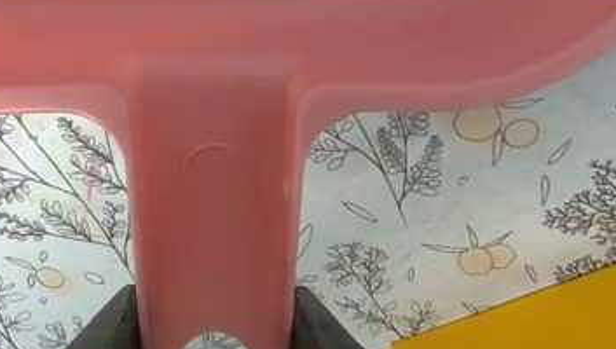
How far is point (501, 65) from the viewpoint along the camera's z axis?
0.113 m

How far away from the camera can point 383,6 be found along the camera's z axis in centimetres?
12.9

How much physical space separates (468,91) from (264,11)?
3.8 cm

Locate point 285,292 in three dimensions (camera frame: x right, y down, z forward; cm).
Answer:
(-0.4, 1.9, 12.1)

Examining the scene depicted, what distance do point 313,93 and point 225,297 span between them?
0.116ft

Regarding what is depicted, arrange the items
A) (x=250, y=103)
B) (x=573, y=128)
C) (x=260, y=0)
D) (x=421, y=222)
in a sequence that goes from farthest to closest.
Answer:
(x=421, y=222)
(x=573, y=128)
(x=260, y=0)
(x=250, y=103)

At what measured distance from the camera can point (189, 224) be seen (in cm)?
11.4

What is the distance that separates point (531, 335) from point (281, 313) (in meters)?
0.111

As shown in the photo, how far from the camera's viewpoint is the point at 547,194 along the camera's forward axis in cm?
19.6

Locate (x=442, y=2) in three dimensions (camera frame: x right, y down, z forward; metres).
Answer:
(0.021, -0.028, 0.128)

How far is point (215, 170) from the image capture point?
0.367ft

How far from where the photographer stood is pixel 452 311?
0.226 meters

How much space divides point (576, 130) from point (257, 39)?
95 millimetres

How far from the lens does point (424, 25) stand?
12.6 centimetres

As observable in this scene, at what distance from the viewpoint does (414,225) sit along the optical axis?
0.669 feet

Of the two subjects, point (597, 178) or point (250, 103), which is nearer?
point (250, 103)

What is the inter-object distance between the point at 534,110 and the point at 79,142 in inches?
4.30

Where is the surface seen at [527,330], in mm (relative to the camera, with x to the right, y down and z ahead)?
(59, 43, 212)

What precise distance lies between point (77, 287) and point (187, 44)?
130 millimetres

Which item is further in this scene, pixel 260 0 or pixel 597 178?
pixel 597 178

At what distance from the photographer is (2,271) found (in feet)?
0.717

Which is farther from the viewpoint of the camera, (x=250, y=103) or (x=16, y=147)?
(x=16, y=147)

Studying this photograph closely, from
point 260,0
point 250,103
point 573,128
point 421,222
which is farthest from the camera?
point 421,222
